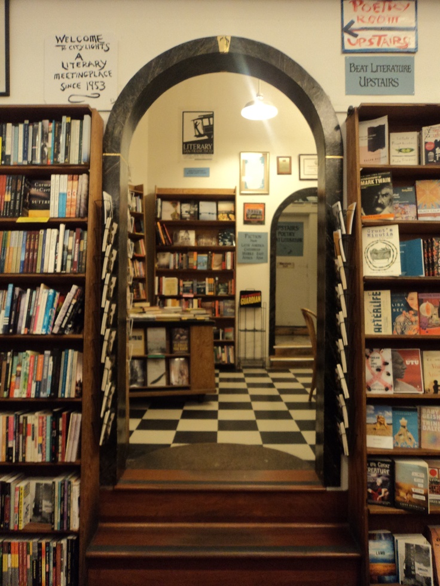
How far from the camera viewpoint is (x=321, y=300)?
222cm

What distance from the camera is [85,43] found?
2.20m

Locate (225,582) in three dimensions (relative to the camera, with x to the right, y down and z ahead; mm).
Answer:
(28, 1450, 1920)

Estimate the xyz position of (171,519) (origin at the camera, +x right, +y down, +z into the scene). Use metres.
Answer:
(-0.27, 1.26, 2.13)

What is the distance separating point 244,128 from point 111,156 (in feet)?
13.3

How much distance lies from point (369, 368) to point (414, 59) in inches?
69.9

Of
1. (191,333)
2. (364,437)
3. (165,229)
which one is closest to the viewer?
(364,437)

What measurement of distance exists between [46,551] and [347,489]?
1.62 meters

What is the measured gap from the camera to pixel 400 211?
6.88 ft

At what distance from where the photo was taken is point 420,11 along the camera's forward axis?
7.18ft

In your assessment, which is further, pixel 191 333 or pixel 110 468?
pixel 191 333

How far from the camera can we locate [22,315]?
80.6 inches

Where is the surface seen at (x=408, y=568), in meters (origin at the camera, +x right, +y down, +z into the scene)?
(0.94, 1.38, 1.91)

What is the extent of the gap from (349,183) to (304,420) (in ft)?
7.28

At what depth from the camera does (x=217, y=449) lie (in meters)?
2.76

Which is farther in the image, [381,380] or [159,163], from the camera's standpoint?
[159,163]

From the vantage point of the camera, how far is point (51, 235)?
2.04 metres

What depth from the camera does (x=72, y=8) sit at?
2.21 metres

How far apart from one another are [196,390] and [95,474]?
6.09 feet

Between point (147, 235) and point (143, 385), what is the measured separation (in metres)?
2.58

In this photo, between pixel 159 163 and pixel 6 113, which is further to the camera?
pixel 159 163

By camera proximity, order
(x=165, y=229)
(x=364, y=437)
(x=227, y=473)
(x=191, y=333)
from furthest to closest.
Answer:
1. (x=165, y=229)
2. (x=191, y=333)
3. (x=227, y=473)
4. (x=364, y=437)

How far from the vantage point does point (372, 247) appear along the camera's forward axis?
2025 millimetres
